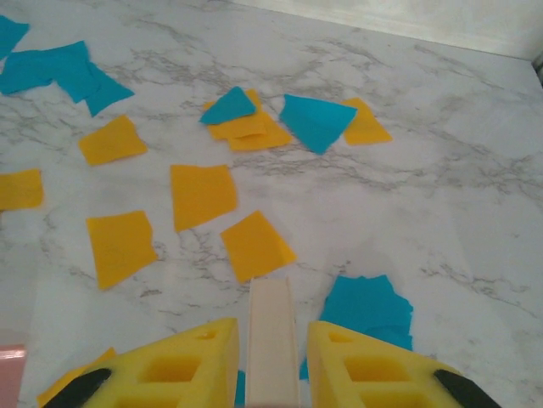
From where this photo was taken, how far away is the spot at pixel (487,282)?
Around 28.5 centimetres.

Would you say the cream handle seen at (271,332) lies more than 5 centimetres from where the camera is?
yes

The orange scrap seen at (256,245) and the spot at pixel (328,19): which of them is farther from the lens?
The spot at pixel (328,19) is the farther one.

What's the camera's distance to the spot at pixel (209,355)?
Roughly 6.9 centimetres.

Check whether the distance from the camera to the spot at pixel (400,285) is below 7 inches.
no

